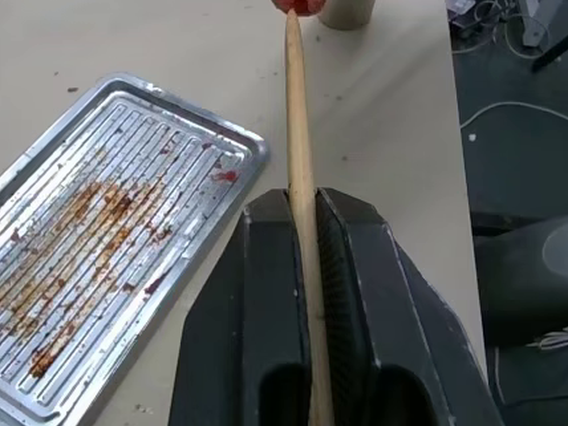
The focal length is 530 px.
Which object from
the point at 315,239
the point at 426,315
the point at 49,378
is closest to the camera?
the point at 426,315

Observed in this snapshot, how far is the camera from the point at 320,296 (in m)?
0.081

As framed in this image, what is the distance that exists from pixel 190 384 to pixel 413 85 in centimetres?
34.3

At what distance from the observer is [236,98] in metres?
0.361

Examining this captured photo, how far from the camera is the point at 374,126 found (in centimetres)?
34.7

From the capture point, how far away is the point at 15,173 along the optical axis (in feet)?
1.045

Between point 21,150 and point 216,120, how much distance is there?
0.131 meters

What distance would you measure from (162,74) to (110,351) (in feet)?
0.673

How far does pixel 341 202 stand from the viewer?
88 mm

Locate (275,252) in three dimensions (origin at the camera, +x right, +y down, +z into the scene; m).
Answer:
(-0.001, 0.005, 0.073)

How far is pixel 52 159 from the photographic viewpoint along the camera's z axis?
33.1cm

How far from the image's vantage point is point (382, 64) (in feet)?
1.257

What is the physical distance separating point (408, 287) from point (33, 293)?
26.0cm

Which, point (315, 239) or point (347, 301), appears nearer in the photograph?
point (347, 301)

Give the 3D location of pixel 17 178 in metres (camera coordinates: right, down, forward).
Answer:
(-0.167, -0.021, 0.318)

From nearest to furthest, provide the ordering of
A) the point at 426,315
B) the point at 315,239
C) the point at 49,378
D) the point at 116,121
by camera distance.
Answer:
the point at 426,315
the point at 315,239
the point at 49,378
the point at 116,121

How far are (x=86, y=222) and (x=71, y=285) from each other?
41 millimetres

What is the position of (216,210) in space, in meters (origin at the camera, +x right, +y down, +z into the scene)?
(-0.040, -0.002, 0.305)

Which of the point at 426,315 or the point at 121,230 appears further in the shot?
the point at 121,230

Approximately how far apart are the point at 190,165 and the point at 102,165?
56 millimetres

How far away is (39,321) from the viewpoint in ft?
0.885

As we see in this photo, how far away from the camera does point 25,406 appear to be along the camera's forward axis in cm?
24.8

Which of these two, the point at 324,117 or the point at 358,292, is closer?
the point at 358,292
